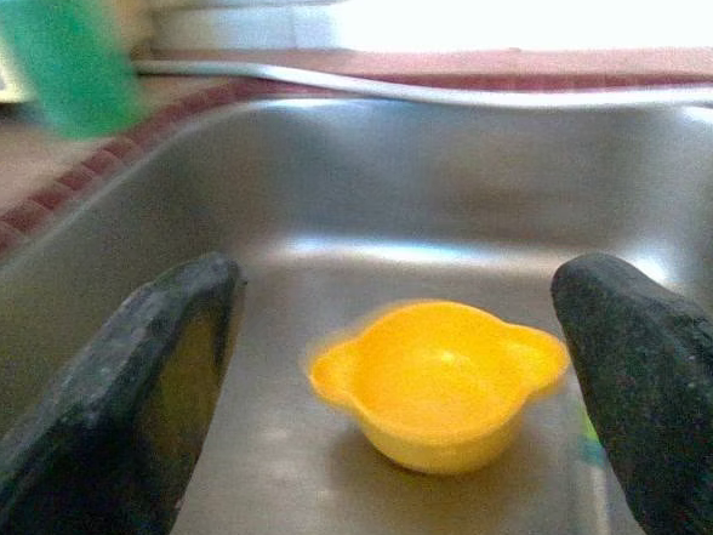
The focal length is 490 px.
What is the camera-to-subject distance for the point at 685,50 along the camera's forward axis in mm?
342

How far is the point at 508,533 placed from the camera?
10.35 inches

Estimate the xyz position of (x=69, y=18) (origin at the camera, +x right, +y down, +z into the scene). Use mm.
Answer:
(-164, -142, 275)

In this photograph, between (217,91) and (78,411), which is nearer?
(78,411)

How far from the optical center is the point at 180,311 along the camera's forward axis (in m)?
0.071

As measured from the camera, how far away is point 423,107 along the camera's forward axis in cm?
33.8

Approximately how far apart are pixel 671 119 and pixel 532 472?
22.8 centimetres

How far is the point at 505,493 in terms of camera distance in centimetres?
27.7

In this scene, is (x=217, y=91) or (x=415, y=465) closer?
(x=415, y=465)

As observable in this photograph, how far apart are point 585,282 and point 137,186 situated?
0.975ft

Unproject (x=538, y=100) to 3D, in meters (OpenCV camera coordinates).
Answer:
(0.119, -0.110, 0.312)

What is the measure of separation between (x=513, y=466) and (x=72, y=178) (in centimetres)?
30.6

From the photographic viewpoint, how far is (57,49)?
281 mm

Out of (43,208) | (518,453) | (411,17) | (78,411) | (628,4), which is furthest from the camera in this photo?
(411,17)

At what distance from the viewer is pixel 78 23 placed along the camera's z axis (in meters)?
0.279

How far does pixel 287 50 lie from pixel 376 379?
30.3 centimetres

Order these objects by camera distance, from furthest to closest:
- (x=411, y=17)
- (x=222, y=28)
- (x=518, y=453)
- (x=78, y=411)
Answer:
(x=222, y=28), (x=411, y=17), (x=518, y=453), (x=78, y=411)

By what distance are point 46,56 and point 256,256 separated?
7.96 inches

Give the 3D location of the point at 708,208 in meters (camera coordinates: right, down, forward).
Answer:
(0.224, -0.038, 0.302)

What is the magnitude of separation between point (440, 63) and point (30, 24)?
0.887 feet

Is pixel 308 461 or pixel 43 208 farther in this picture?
pixel 308 461

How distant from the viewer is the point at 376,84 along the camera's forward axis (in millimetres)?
345

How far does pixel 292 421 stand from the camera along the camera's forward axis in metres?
0.324
